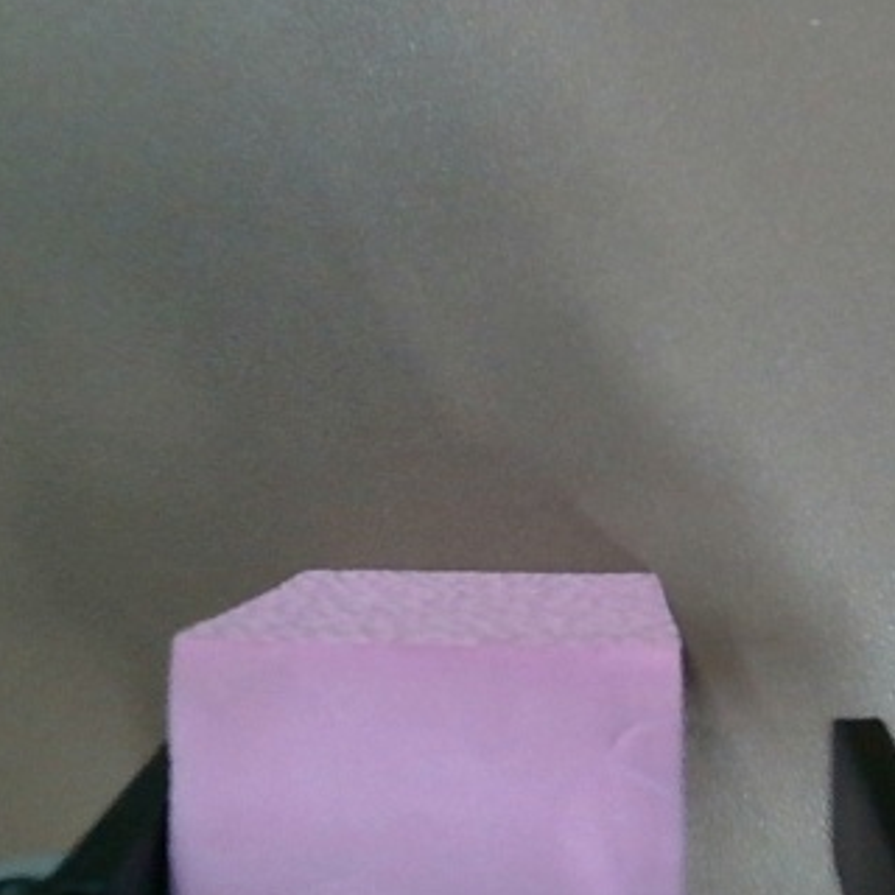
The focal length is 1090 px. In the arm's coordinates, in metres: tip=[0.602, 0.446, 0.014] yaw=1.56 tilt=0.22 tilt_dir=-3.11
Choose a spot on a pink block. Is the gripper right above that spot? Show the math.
Pink block: at (434, 809)
Spot straight below the gripper: (534, 745)
Error right in the image ≈ -0.008 m
Error up in the image ≈ 0.005 m, ignoring height (the point only appears below the landing spot because of the viewpoint)
Image right, in the arm's axes = (cos(yaw), sin(yaw)) = (cos(1.56), sin(1.56)) = (0.011, 1.000)
Image up, in the arm's axes = (-sin(yaw), cos(yaw)) = (-1.000, 0.011)
Move = error right * image right + error up * image up = -0.008 * (0.011, 1.000) + 0.005 * (-1.000, 0.011) = (-0.005, -0.008) m
Target = tip + move = (0.602, 0.446) + (-0.005, -0.008) = (0.597, 0.438) m
Length of the move = sqrt((-0.005)^2 + (-0.008)^2) = 0.009 m
Lined up (within 0.02 m)? 0.009 < 0.02, so yes
